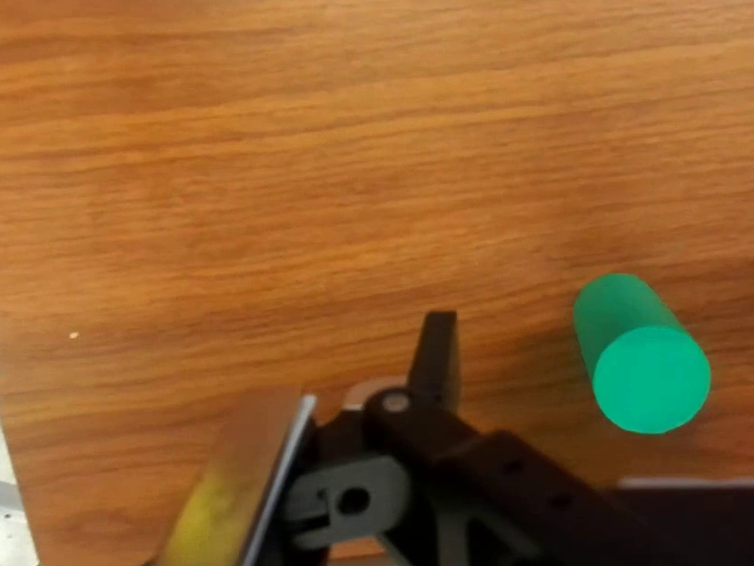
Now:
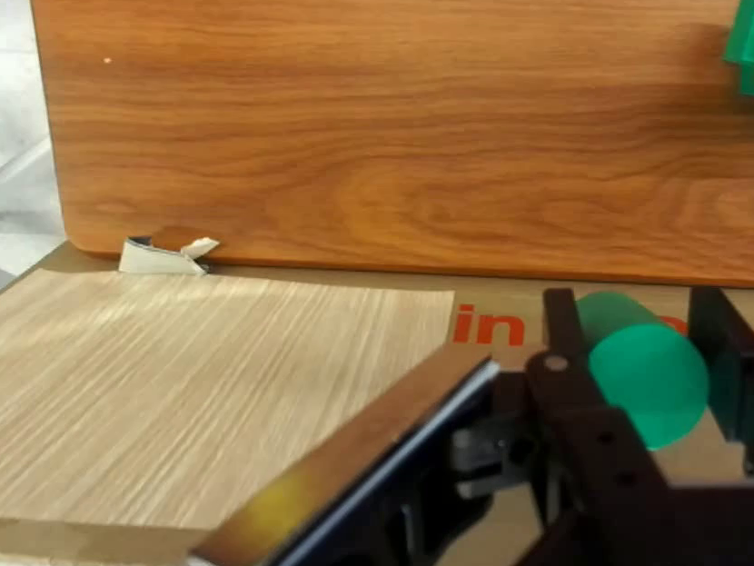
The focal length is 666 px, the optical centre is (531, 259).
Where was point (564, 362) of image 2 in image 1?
on the gripper
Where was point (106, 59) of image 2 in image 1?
[72, 334]
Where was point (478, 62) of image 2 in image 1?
[579, 257]
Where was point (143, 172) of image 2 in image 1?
[139, 472]
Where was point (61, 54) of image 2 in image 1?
[9, 338]
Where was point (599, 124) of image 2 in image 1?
[753, 311]
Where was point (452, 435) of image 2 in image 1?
on the gripper
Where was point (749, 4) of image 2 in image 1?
out of view
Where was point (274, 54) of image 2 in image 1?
[301, 292]
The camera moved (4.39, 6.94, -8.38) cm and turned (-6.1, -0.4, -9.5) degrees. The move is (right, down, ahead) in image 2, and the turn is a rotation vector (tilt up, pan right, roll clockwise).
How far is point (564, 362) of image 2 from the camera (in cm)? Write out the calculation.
Match in image 1: it moves with the camera, so can't triangulate
Depth ≈ 12.6 cm
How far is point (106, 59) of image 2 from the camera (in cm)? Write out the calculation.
Match in image 1: (72, 334)
Lens distortion: small
With the camera's turn undone = (72, 334) rotated by (6.1, 0.4, 9.5) degrees = (79, 187)
Shift in y = 187 - 59 = 128 px
Pixels from centre = 187 - 259 = -72 px
Depth = (focal length · move down - pixels from centre · move ahead) / shift = (666 · 6.94 - (-72) · (-8.38)) / 128 = (4622.04 - 603.36) / 128 = 4018.68 / 128 = 31.4 cm
